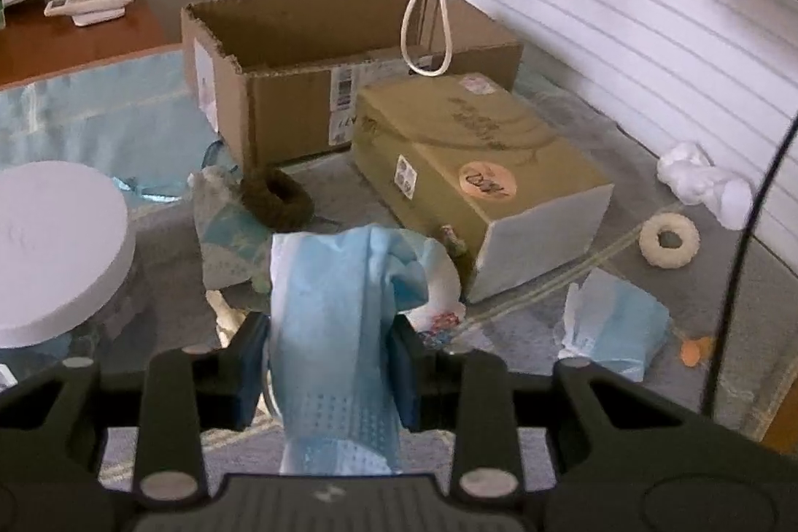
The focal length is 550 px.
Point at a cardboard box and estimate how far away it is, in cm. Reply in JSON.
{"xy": [454, 152], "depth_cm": 27.1}
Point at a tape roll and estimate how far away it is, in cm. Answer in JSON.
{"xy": [669, 258], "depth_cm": 28.8}
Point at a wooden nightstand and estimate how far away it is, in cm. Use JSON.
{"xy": [36, 47], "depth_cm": 61.1}
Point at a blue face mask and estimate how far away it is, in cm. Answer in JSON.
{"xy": [341, 287], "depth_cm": 13.5}
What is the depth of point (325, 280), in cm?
13.7
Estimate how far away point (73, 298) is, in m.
0.177
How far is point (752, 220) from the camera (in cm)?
32.5
